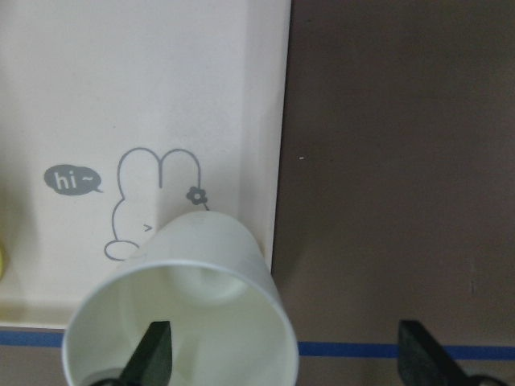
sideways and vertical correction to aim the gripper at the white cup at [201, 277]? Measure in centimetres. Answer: left by 4.5 cm, up by 0.6 cm
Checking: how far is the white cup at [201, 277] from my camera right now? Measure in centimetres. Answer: 20.8 cm
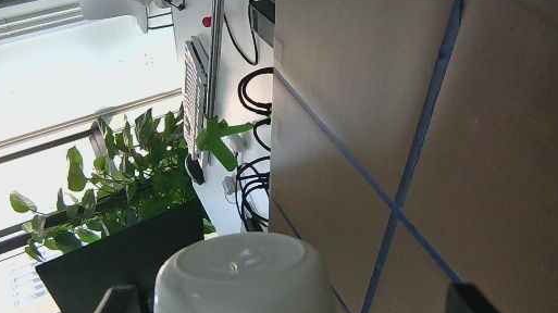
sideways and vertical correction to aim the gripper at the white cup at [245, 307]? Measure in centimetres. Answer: left by 1.4 cm, down by 0.0 cm
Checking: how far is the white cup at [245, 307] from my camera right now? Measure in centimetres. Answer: 15.3 cm
